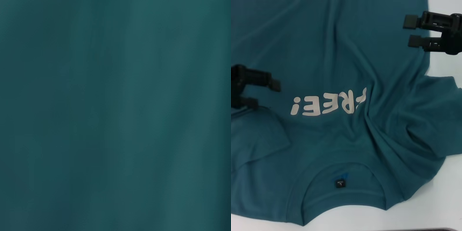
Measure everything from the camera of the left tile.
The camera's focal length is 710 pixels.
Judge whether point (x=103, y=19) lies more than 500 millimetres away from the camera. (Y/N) N
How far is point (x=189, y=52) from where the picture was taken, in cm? Approx. 31 centimetres
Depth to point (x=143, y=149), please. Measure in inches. Approx. 11 inches
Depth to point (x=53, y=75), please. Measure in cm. Approx. 25 centimetres
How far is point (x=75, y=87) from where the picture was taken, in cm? Approx. 26 centimetres
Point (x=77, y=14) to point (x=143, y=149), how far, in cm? Approx. 6 centimetres
